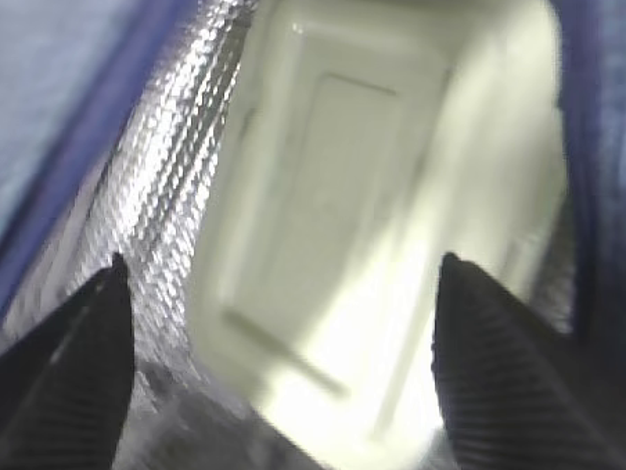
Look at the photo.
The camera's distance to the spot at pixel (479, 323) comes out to 10 cm.
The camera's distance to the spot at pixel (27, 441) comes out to 8 cm.
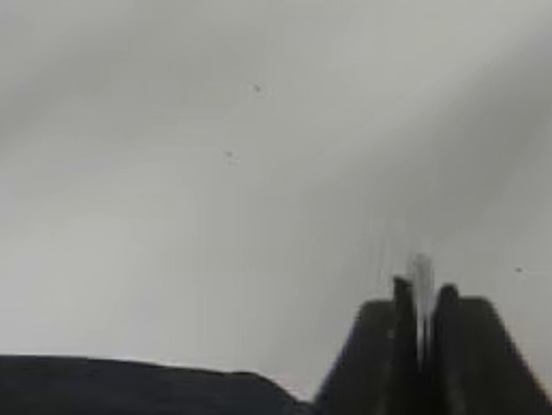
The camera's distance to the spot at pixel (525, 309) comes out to 31 cm.
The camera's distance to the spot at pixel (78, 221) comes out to 42 cm.
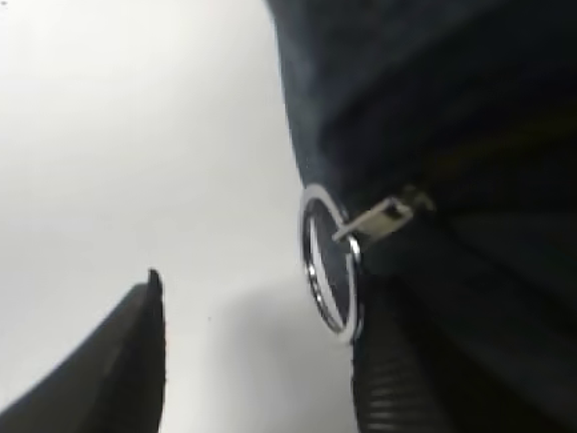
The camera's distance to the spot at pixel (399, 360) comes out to 9 cm.
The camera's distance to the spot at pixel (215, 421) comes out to 17 cm.
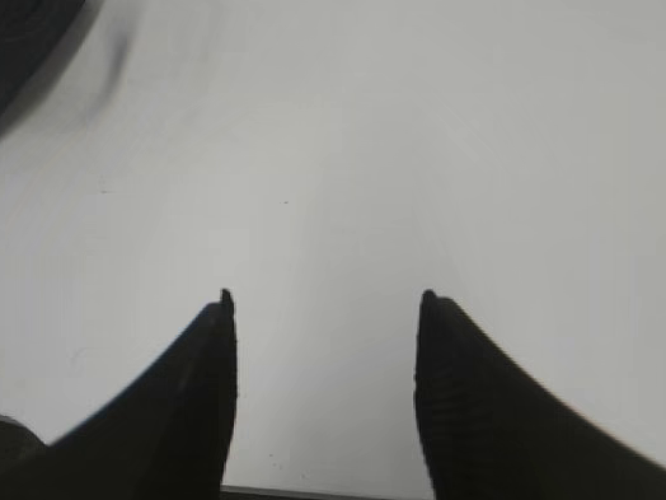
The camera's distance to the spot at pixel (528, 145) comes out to 45 cm.
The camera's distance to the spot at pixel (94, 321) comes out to 36 cm.
